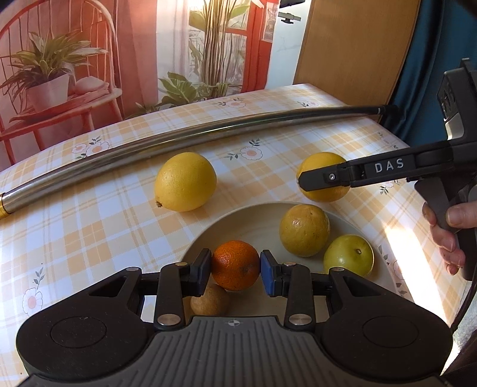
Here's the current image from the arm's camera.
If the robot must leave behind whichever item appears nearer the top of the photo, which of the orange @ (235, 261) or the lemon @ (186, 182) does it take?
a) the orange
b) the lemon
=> a
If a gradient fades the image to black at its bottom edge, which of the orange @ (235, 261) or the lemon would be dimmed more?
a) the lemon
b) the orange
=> b
